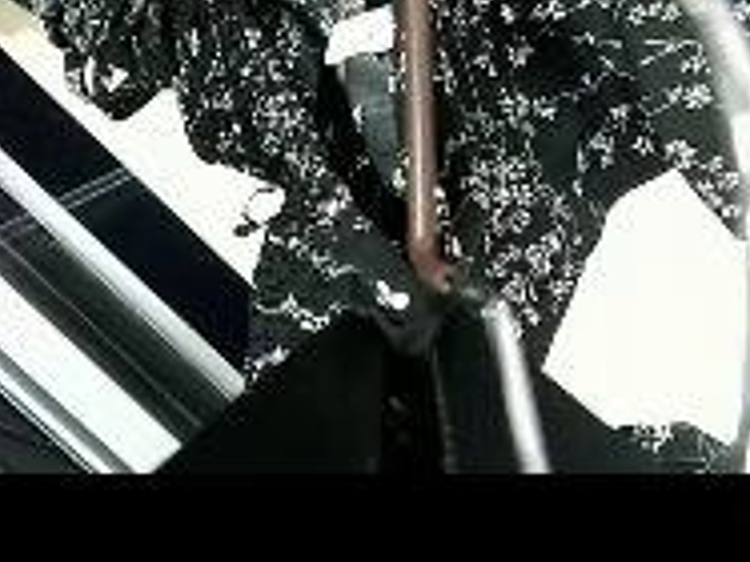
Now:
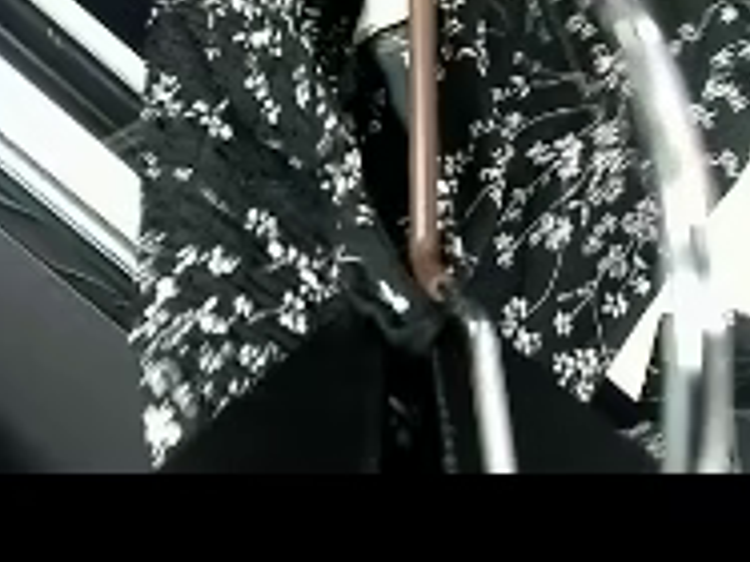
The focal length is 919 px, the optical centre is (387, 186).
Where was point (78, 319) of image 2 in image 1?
out of view
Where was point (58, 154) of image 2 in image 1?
out of view
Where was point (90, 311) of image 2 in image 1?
out of view
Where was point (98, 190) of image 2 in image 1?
out of view
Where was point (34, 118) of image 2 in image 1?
out of view
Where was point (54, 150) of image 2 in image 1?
out of view
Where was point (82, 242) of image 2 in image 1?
out of view
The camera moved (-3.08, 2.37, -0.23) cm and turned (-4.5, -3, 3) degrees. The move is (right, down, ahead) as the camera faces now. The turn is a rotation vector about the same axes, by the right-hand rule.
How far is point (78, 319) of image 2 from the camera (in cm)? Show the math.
Match in image 1: out of view, so can't triangulate
Depth ≈ 42.4 cm
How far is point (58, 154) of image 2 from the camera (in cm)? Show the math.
Match in image 1: out of view, so can't triangulate
Depth ≈ 42.0 cm
